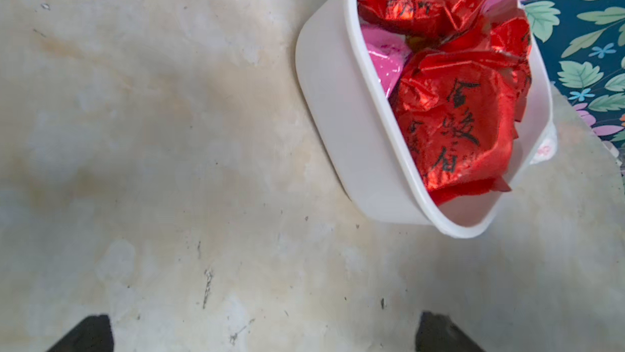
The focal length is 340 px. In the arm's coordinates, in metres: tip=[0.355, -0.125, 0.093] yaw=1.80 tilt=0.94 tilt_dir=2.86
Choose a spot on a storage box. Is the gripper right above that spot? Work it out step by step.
Storage box: pixel (337, 119)
Where the gripper would land: (178, 301)
Error right in the picture ≈ 0.077 m
Error up in the picture ≈ 0.091 m
Picture right, in the arm's axes = (cos(yaw), sin(yaw)) = (cos(1.80), sin(1.80)) = (-0.227, 0.974)
Picture up, in the arm's axes = (-sin(yaw), cos(yaw)) = (-0.974, -0.227)
Move = error right * picture right + error up * picture up = 0.077 * (-0.227, 0.974) + 0.091 * (-0.974, -0.227) = (-0.106, 0.054) m
Goal = tip + move = (0.355, -0.125) + (-0.106, 0.054) = (0.249, -0.071) m
Length of the move = sqrt((-0.106)^2 + 0.054^2) = 0.119 m
Lined up (within 0.02 m)? 0.119 >= 0.02, so no
